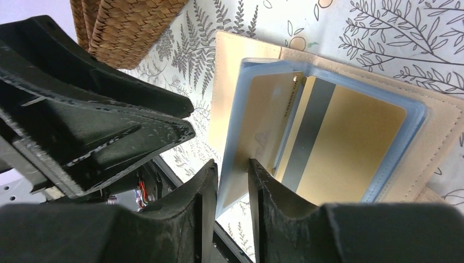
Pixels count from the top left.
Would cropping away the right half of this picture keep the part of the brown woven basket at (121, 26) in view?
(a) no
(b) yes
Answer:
(b) yes
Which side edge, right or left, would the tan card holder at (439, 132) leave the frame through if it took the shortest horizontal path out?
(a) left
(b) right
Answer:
(b) right
